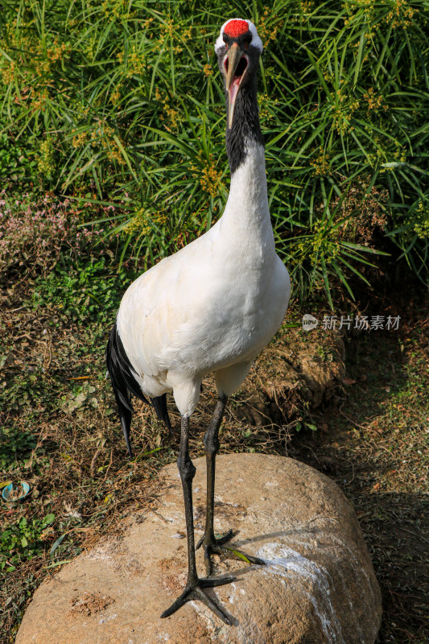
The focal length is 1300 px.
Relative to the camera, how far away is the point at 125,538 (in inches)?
223

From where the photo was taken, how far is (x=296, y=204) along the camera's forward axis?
905 centimetres

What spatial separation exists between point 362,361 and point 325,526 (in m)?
4.10

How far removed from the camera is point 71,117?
920 centimetres

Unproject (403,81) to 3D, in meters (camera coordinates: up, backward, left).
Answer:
(1.64, -8.90, -1.29)

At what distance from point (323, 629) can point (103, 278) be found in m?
4.46

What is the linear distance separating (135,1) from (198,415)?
2.73 meters

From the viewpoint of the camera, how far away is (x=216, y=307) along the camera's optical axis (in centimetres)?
454

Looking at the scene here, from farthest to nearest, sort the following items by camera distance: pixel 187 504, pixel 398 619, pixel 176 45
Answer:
pixel 176 45 > pixel 398 619 > pixel 187 504

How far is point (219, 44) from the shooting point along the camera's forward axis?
4.38 metres

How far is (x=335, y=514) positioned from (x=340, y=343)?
10.8 ft

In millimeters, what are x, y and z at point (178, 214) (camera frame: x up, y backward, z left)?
(717, -8672, 242)

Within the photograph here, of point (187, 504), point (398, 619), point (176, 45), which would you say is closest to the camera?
point (187, 504)

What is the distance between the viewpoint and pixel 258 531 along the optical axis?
18.6 ft

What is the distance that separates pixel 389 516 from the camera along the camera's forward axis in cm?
766

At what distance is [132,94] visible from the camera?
8898 mm

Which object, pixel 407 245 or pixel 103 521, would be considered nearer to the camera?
pixel 103 521

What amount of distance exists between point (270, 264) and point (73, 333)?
407cm

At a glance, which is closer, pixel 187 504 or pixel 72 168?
pixel 187 504

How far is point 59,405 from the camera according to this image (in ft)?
24.7

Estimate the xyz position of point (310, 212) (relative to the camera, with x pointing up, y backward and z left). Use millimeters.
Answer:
(727, -8664, -638)

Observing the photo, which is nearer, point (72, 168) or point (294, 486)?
point (294, 486)

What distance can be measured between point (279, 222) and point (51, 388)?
7.52ft
